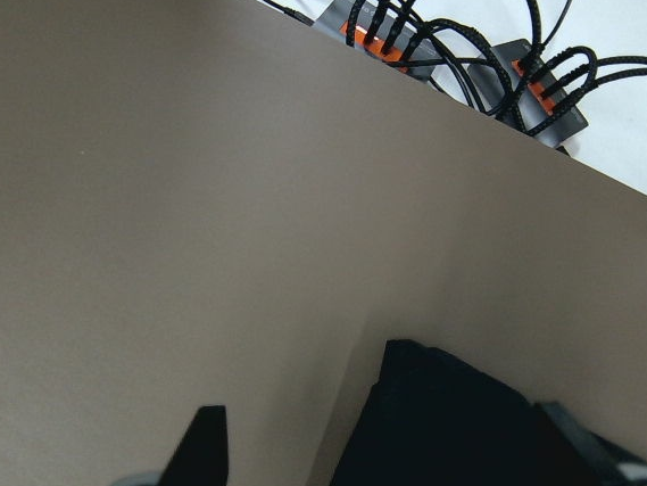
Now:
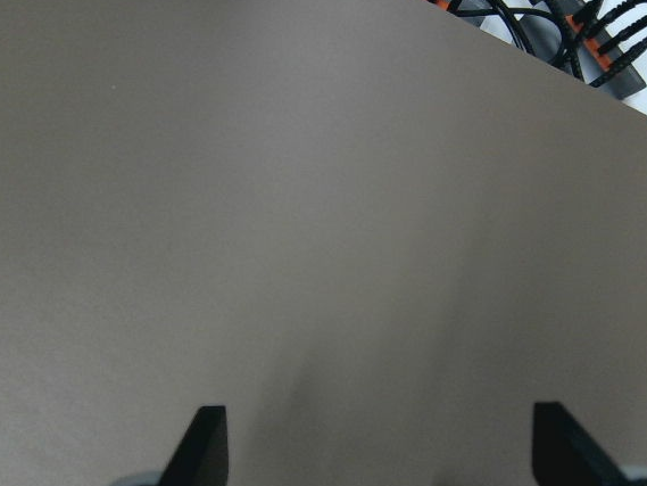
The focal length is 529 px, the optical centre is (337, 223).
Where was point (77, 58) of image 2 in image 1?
[47, 127]
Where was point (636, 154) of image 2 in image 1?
[571, 199]
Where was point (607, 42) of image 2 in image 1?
[551, 86]
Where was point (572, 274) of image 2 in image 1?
[510, 316]
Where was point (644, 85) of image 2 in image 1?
[586, 124]
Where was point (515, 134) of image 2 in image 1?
[459, 185]
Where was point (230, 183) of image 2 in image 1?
[193, 243]
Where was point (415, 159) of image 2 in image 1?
[366, 213]
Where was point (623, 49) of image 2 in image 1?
[567, 91]
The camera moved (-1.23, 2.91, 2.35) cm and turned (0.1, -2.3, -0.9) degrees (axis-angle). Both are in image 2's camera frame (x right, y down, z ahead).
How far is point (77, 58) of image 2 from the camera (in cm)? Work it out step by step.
Match in image 1: (47, 127)
Lens distortion: small
Corrected for the turn = (47, 127) rotated by (-0.1, 2.3, 0.9) degrees = (76, 126)
Disparity in y = 126 − 58 = 68 px
Pixels from centre = 126 − 223 = -97 px
Depth = (focal length × move down − pixels from centre × move ahead) ÷ disparity = (529 × 2.91 − (-97) × 2.35) ÷ 68 = (1539.39 − (-227.95)) ÷ 68 = 1767.34 ÷ 68 = 26.0 cm
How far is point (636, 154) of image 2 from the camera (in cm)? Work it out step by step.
Match in image 1: (571, 199)
Lens distortion: small
Corrected for the turn = (571, 199) rotated by (-0.1, 2.3, 0.9) degrees = (597, 203)
Disparity in y = 203 − 154 = 49 px
Pixels from centre = 203 − 223 = -20 px
Depth = (focal length × move down − pixels from centre × move ahead) ÷ disparity = (529 × 2.91 − (-20) × 2.35) ÷ 49 = (1539.39 − (-47)) ÷ 49 = 1586.39 ÷ 49 = 32.4 cm
